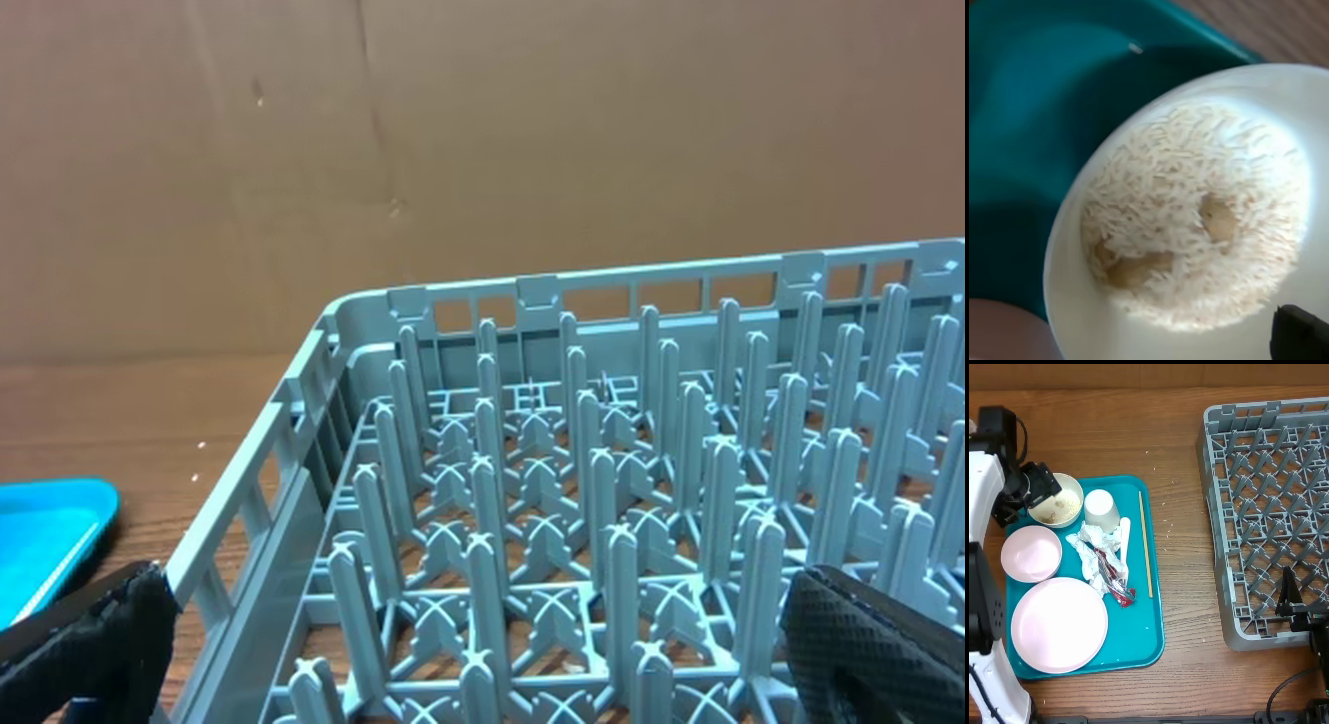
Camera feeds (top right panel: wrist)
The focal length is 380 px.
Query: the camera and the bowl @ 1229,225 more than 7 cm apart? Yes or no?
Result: Yes
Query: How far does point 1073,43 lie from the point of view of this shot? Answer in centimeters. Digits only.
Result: 12.8
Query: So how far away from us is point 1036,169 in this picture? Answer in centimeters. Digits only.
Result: 14.0
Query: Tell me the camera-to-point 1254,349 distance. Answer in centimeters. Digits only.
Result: 15.1
